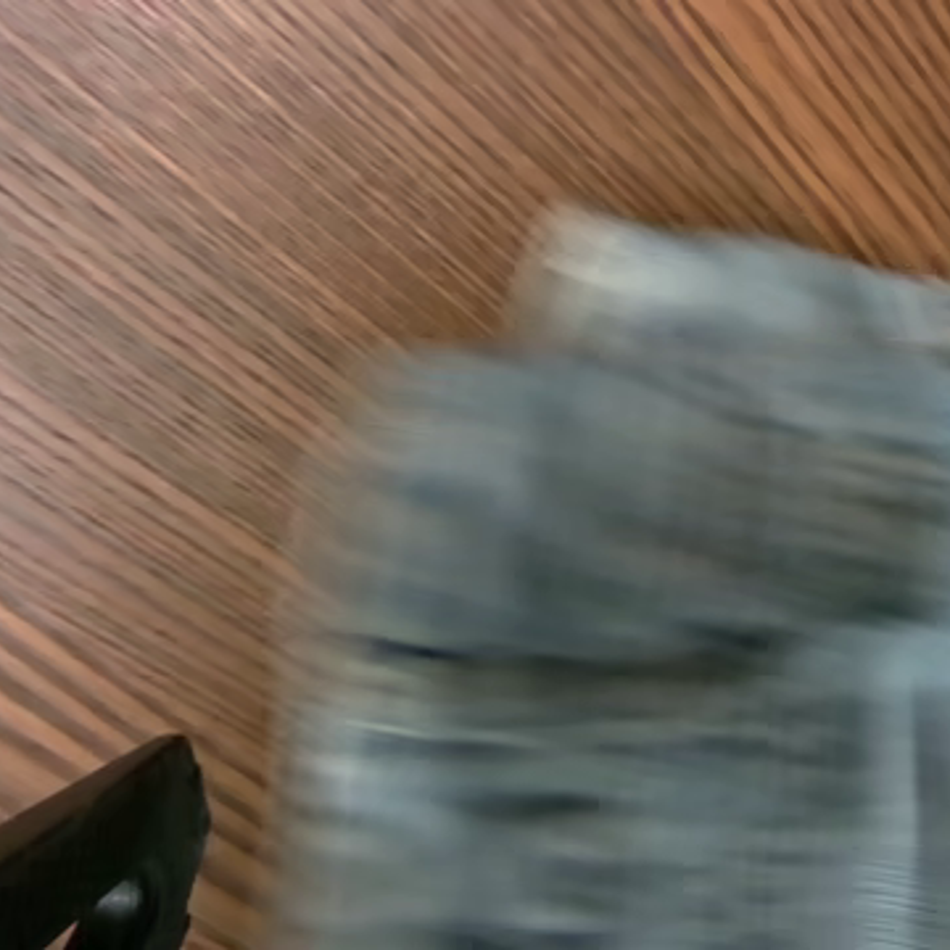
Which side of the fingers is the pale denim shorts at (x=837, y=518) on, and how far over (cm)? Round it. 4 centimetres right.
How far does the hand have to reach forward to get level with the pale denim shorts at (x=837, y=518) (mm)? Around 54 millimetres.
